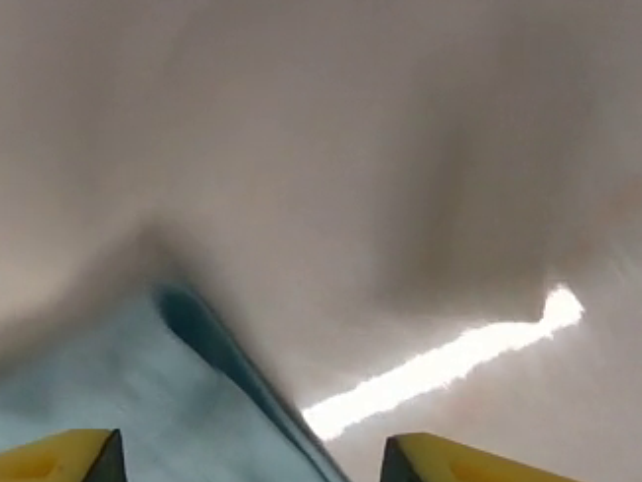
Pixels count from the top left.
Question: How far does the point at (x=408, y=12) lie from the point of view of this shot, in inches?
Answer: 3.4 in

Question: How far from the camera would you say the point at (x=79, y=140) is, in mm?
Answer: 98 mm

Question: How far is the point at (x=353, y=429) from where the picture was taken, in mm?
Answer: 117 mm

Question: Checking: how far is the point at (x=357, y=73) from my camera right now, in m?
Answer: 0.091 m

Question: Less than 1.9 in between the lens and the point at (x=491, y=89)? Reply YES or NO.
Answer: NO

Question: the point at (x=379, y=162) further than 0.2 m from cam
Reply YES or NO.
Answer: NO

